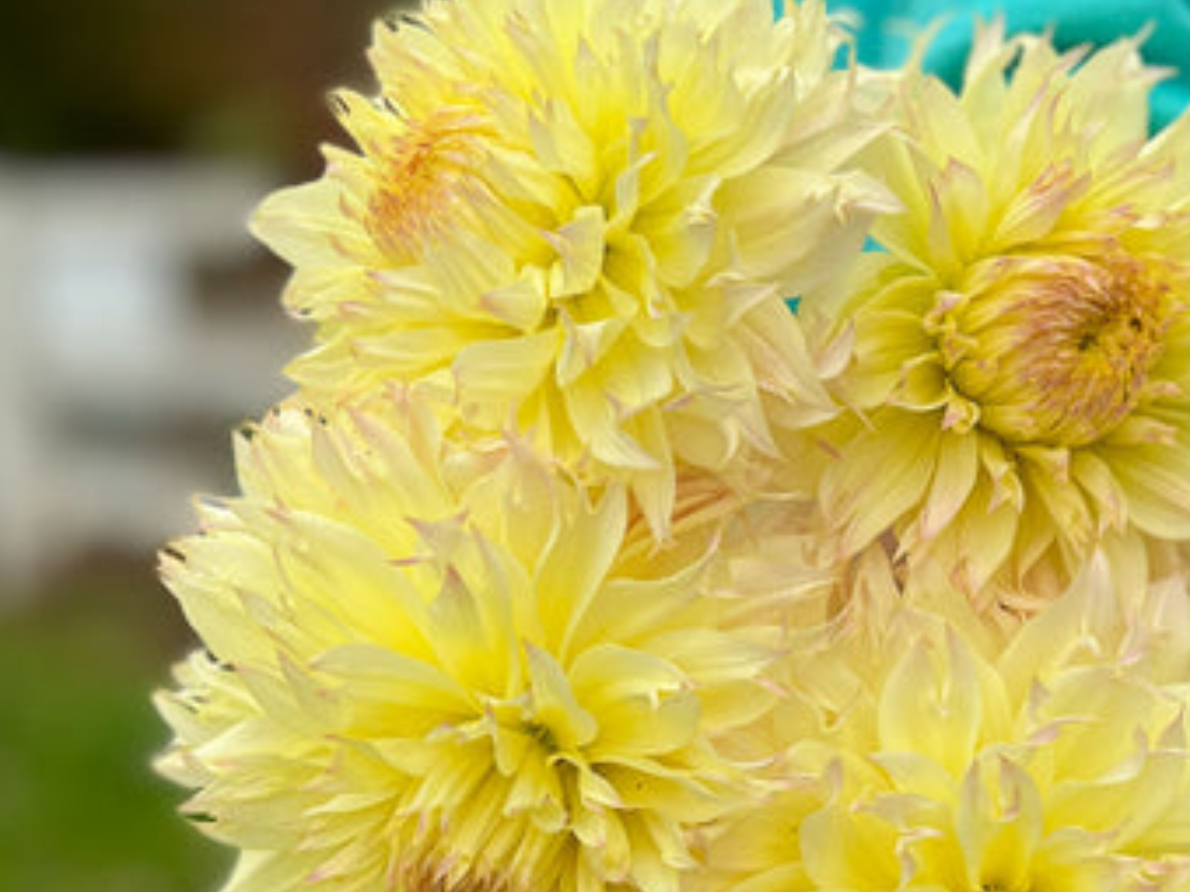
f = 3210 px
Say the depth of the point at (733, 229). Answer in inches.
about 28.6 in

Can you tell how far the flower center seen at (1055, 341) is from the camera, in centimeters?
about 74.0 cm

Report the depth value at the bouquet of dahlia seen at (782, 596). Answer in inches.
about 29.1 in

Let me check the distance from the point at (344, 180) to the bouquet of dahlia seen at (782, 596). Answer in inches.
about 5.6 in

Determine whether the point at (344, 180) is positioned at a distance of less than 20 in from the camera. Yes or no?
no

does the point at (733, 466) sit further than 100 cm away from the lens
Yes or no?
no

